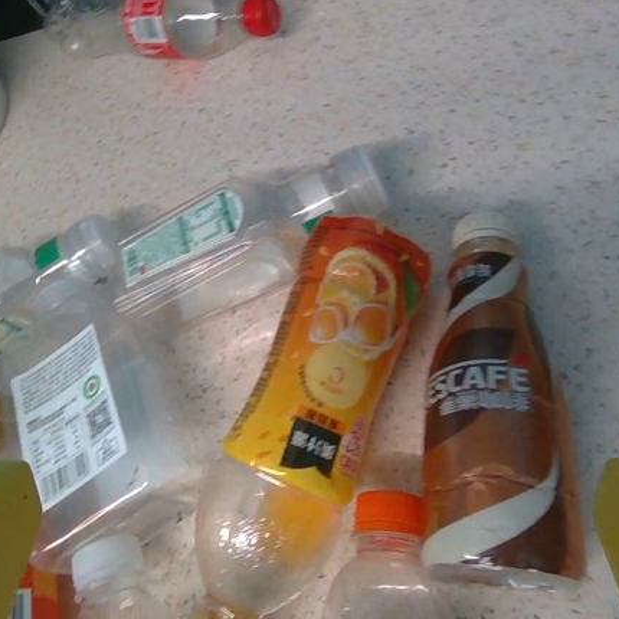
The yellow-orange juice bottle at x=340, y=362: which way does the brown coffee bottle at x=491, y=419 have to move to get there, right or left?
left

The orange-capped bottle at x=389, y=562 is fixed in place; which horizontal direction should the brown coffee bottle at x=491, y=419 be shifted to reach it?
left

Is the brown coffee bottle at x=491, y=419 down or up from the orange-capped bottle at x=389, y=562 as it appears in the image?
up

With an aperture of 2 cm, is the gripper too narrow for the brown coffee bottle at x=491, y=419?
Yes.

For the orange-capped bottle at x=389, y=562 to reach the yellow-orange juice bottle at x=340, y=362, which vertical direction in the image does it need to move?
up

